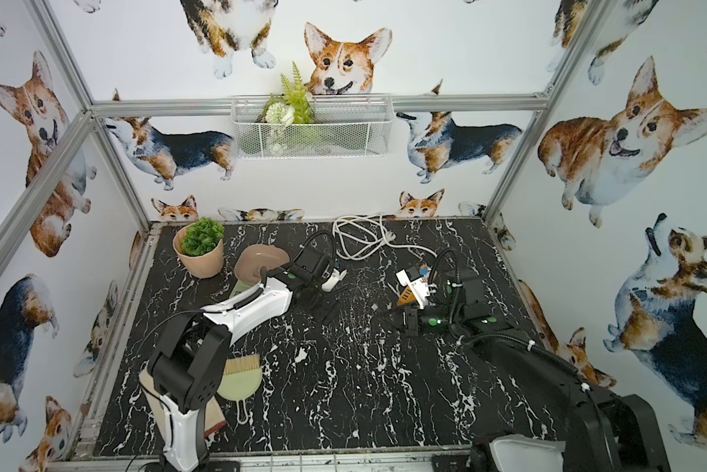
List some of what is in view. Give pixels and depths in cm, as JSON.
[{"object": "terracotta pot with plant", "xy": [199, 245], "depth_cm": 102.1}, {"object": "artificial fern with flower", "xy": [290, 110], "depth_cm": 82.9}]
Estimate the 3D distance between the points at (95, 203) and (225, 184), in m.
0.372
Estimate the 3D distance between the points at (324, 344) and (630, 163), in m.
0.781
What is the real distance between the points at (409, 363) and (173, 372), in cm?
62.3
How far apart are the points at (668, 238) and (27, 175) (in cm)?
125.2
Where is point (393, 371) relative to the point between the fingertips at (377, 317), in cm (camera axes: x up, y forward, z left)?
-15.1, 8.7, -5.9
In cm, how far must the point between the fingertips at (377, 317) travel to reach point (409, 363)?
20.1
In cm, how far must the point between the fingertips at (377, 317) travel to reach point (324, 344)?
20.2
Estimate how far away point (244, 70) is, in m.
0.888
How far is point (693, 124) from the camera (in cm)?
63.2
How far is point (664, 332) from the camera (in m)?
0.686
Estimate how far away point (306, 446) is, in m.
0.801
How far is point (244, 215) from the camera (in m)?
1.262
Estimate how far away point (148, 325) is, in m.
0.997
